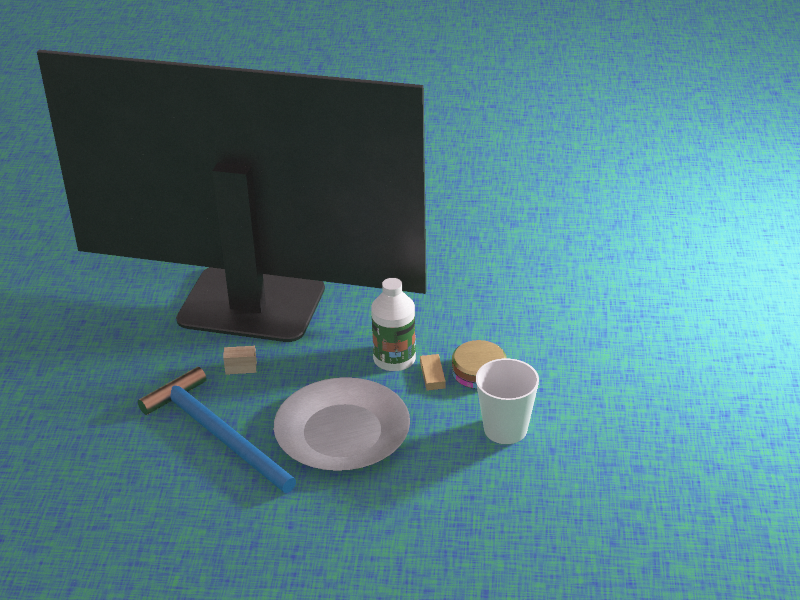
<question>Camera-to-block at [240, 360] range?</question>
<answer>2.09 m</answer>
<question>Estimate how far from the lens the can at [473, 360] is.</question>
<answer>2.07 m</answer>
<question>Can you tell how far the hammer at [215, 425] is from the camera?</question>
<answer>1.98 m</answer>
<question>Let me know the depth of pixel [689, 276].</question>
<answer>2.28 m</answer>
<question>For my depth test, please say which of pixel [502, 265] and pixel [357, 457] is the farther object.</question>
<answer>pixel [502, 265]</answer>
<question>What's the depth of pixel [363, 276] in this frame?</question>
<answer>2.15 m</answer>
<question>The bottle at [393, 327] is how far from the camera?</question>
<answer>2.05 m</answer>
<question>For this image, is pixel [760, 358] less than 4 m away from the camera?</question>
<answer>yes</answer>
